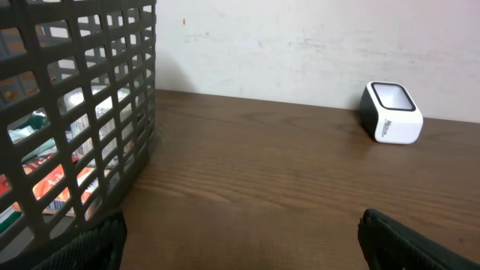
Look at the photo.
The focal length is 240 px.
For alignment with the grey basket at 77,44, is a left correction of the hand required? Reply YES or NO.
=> YES
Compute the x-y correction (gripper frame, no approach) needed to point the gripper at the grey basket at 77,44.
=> 11.6 centimeters left, 5.5 centimeters up.
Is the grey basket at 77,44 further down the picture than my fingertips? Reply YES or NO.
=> NO.
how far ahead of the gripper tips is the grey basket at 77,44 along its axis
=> 11.1 centimeters.
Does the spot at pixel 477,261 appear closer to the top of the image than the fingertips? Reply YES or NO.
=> NO.
